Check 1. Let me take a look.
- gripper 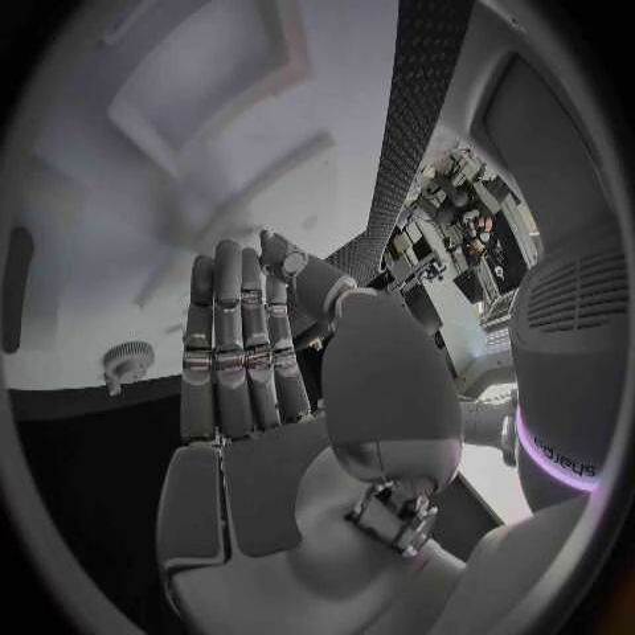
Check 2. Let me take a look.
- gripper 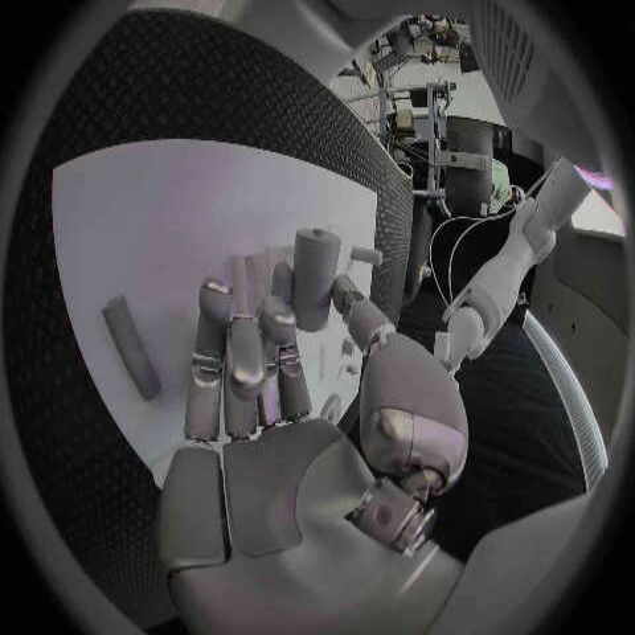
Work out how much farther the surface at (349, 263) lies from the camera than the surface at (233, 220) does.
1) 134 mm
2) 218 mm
1)
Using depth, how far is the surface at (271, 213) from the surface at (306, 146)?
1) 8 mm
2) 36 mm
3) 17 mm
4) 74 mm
4)
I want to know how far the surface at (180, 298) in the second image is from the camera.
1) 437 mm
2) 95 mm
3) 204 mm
2)
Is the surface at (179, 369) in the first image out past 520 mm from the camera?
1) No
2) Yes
1)
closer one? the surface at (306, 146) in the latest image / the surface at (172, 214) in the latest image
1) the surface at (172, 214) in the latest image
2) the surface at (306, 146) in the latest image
1)
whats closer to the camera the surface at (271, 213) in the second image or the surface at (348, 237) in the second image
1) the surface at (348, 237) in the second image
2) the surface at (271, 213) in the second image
2)
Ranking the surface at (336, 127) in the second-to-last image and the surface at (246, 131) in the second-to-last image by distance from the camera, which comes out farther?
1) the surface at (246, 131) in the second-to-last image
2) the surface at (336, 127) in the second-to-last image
2)
